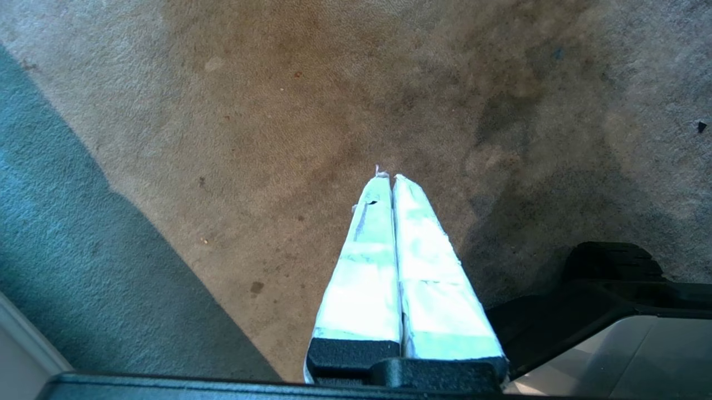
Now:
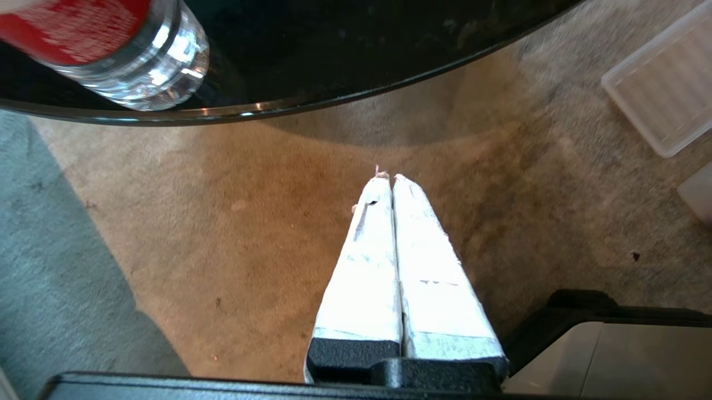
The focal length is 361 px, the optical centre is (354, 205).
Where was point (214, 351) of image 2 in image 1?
[204, 234]
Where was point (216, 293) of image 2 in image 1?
[198, 172]
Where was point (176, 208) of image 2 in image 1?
[137, 68]
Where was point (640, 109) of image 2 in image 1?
out of view
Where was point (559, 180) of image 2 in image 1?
[623, 28]
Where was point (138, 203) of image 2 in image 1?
[89, 62]
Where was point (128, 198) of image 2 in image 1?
[75, 55]
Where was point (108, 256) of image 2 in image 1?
[66, 129]
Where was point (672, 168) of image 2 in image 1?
out of view
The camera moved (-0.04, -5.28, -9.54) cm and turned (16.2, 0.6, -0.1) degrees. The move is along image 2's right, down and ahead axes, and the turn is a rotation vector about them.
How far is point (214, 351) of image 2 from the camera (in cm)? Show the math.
Match in image 1: (204, 234)
Lens distortion: small
With the camera's turn undone = (204, 234) rotated by (-16.2, -0.6, 0.1) degrees = (189, 342)
Disparity in x = 189 - 214 = -25 px
Pixels from centre = 189 - 354 = -165 px
Depth = (focal length * move right - pixels from centre * move ahead) / disparity = (361 * (-0.04) - (-165) * (-9.54)) / (-25) = (-14.44 - 1574.1) / (-25) = -1588.54 / (-25) = 63.5 cm
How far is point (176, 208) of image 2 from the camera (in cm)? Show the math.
Match in image 1: (137, 68)
Lens distortion: small
With the camera's turn undone = (137, 68) rotated by (-16.2, -0.6, 0.1) degrees = (146, 175)
Disparity in y = 175 - 208 = -33 px
Pixels from centre = 175 - 205 = -30 px
Depth = (focal length * move down - pixels from centre * move ahead) / disparity = (361 * (-5.28) - (-30) * (-9.54)) / (-33) = (-1906.08 - 286.2) / (-33) = -2192.28 / (-33) = 66.4 cm
